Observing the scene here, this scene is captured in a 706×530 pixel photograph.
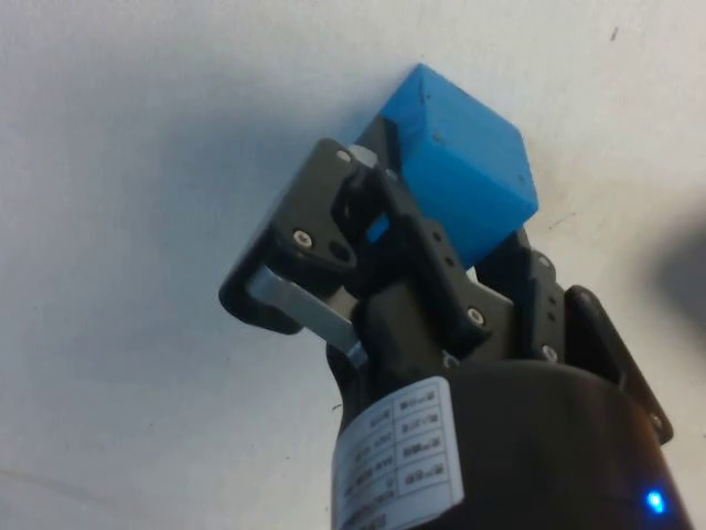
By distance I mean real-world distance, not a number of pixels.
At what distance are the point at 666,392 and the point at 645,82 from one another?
0.204 metres

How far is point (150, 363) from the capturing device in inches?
14.70

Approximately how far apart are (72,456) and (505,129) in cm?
35.2

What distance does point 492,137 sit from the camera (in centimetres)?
24.2

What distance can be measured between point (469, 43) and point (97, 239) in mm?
185

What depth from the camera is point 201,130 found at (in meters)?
0.268

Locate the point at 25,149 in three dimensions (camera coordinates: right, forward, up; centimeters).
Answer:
(-13.4, 27.6, 5.2)

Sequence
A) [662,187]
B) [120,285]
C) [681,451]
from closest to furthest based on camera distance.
[662,187] < [120,285] < [681,451]

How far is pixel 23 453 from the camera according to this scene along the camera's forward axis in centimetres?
44.0

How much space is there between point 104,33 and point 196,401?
8.82 inches

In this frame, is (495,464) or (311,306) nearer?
(495,464)

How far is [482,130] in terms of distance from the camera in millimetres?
240

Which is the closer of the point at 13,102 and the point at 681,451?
the point at 13,102

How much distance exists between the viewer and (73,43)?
24.4 centimetres

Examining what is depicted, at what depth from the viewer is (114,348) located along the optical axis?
364mm

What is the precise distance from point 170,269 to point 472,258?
5.96 inches

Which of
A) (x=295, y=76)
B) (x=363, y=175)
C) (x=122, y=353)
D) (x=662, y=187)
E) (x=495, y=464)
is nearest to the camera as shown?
(x=495, y=464)

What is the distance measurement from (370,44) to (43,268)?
0.191 metres

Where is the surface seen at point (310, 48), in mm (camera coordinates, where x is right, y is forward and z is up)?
(-16, 244, 83)

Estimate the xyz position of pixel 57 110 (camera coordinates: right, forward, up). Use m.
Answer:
(-0.116, 0.263, 0.064)

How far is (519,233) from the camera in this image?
0.770 feet

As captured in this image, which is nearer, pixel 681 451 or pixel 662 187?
pixel 662 187

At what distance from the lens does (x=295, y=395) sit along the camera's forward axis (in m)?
0.392
